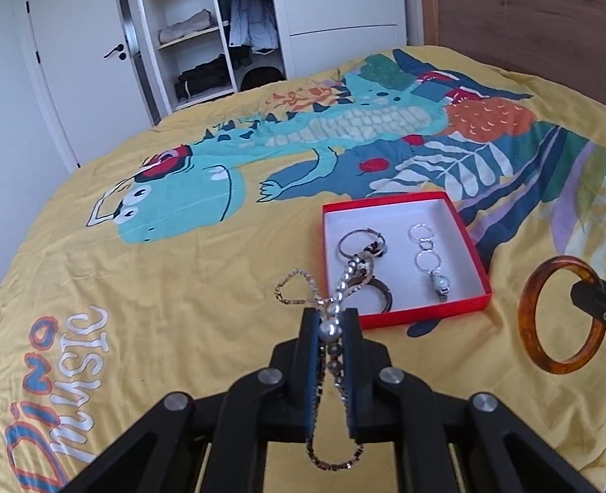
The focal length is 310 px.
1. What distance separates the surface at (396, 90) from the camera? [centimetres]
89.1 centimetres
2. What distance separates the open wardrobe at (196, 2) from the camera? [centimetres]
140.0 centimetres
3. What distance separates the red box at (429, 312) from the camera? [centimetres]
33.2 centimetres
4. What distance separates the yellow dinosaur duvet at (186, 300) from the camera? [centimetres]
44.1 centimetres
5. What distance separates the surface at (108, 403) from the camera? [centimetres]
32.1 centimetres
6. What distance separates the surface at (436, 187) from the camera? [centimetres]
49.8 centimetres
